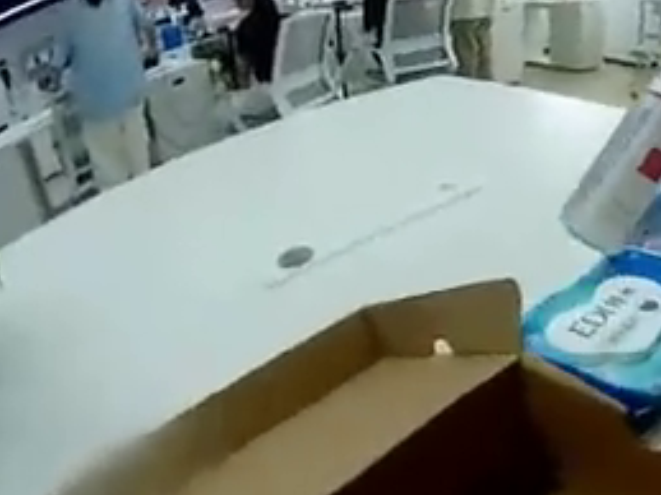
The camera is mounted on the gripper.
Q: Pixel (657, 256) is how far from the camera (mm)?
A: 369 mm
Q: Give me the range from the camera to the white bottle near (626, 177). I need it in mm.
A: 218 mm
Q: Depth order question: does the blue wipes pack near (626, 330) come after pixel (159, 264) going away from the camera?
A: nope
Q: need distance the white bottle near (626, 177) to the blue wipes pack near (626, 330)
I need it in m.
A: 0.138 m
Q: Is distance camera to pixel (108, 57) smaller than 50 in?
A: nope
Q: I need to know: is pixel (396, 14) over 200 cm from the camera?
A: yep
